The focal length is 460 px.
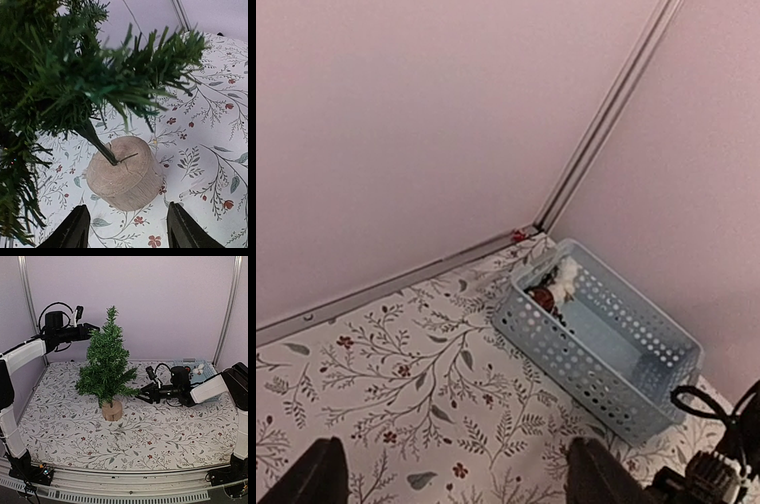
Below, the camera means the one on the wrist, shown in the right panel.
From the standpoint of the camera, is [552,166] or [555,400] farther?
[552,166]

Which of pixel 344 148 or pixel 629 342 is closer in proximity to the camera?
pixel 344 148

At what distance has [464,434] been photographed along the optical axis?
479 mm

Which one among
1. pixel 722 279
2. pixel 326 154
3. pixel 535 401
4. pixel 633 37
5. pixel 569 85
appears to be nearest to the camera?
pixel 326 154

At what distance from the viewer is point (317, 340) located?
47.6 centimetres

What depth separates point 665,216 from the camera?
32.01 inches

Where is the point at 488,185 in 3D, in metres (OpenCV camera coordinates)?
(-0.029, -0.099, 0.676)

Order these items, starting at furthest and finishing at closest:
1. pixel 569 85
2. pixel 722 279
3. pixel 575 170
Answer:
pixel 575 170, pixel 722 279, pixel 569 85

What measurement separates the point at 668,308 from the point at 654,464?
1.165ft

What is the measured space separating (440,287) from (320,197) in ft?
0.87

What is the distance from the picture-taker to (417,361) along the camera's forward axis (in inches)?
20.69

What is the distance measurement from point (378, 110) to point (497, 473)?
0.39 m

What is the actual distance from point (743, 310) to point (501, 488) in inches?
22.14

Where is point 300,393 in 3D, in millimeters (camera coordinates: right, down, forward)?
(-208, 148, 419)

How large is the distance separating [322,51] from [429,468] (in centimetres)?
39.9

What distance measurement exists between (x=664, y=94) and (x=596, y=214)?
266 millimetres

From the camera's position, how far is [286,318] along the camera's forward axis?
481mm

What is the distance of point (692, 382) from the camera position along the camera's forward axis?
24.19 inches

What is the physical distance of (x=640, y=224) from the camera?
33.31 inches

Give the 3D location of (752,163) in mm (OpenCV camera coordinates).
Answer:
(422, -145, 699)

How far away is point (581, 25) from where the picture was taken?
559mm

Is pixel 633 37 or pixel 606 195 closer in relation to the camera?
pixel 633 37

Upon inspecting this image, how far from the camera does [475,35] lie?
1.384 ft
